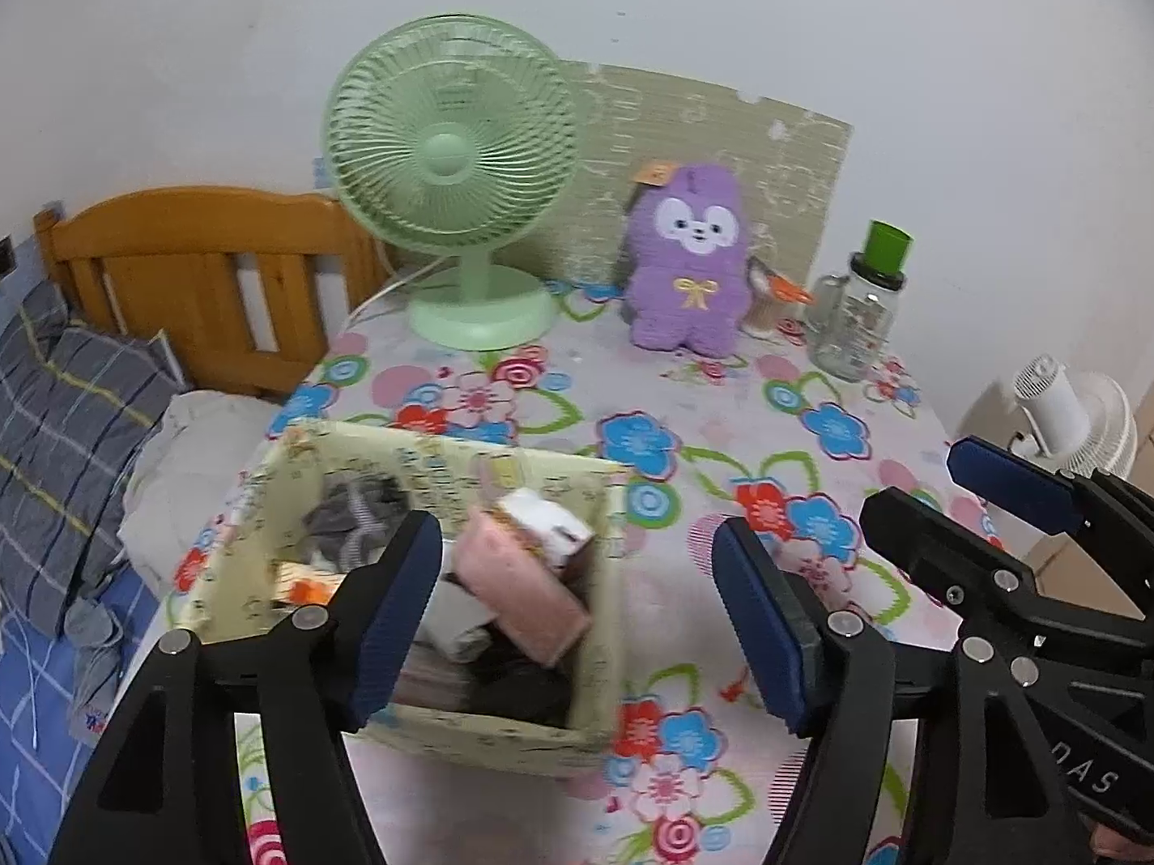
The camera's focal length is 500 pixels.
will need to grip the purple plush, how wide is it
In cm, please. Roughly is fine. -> 13
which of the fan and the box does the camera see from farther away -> fan
